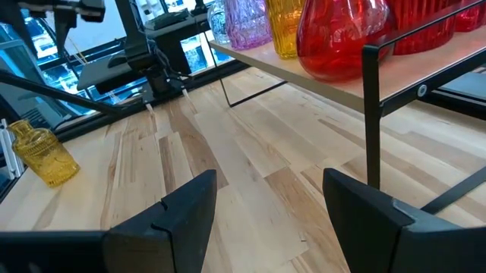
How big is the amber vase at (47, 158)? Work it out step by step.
Actual size ≈ 13.3 cm
Edges: (16, 122), (66, 180)
Size in the image = sqrt((66 - 16)^2 + (180 - 122)^2) = 77 px
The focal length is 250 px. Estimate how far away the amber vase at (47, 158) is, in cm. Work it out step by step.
Distance from the camera = focal length * actual size / size in the image = 250 * 13.3 / 77 = 43.2 cm
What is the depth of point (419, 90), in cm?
15.2
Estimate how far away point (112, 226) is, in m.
0.334
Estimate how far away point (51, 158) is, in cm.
45.9
